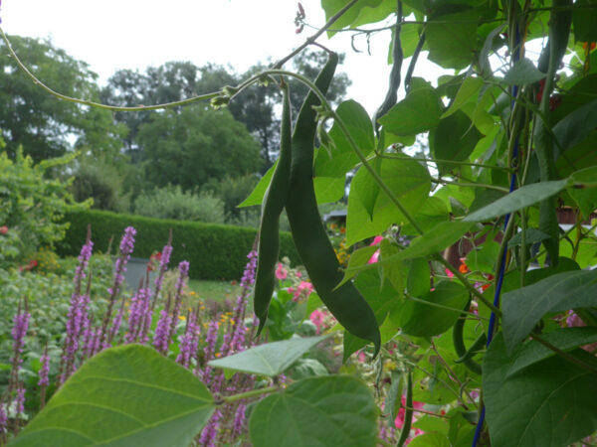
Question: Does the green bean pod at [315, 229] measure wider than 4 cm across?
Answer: No

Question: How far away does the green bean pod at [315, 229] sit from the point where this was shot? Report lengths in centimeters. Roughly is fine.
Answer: 51 cm

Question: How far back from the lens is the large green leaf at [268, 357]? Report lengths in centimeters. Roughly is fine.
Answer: 38 cm

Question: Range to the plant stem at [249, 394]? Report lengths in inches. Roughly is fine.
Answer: 13 in

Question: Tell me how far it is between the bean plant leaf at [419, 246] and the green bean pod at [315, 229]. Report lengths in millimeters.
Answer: 133 mm

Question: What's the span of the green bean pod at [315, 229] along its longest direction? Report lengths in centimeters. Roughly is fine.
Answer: 21 cm

